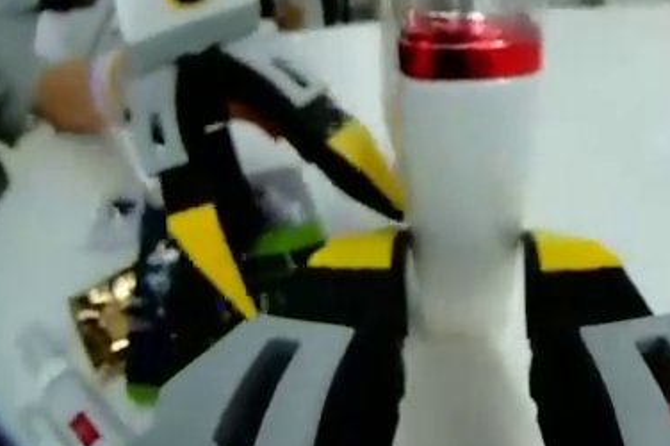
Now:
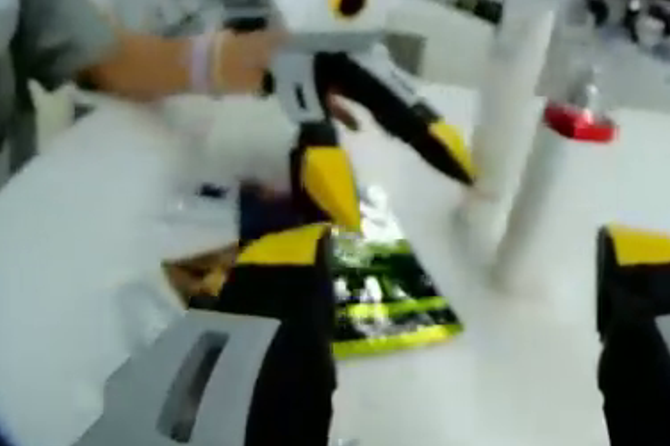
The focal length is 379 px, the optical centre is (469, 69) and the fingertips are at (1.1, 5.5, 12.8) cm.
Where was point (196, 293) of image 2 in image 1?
[96, 328]
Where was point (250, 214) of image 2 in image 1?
[152, 226]
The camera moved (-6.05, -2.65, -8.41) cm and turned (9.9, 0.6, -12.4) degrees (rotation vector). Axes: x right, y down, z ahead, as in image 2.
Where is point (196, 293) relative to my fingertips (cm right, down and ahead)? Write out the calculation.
Same point in image 1: (96, 328)
Lens distortion: too large to triangulate
Depth by eye ≈ 14.2 cm
Right of the camera ≈ -15.3 cm
Down from the camera ≈ 12.5 cm
From the fingertips = (right, down, depth) − fingertips = (-15.3, 12.5, 14.2) − (1.1, 5.5, 12.8) = (-16.4, 7.0, 1.4) cm
Between the fingers? no
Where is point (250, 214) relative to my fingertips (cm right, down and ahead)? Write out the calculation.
Same point in image 1: (152, 226)
Lens distortion: too large to triangulate
Depth by eye ≈ 22.6 cm
Right of the camera ≈ -15.8 cm
Down from the camera ≈ 10.5 cm
From the fingertips = (right, down, depth) − fingertips = (-15.8, 10.5, 22.6) − (1.1, 5.5, 12.8) = (-16.9, 5.0, 9.8) cm
Between the fingers? no
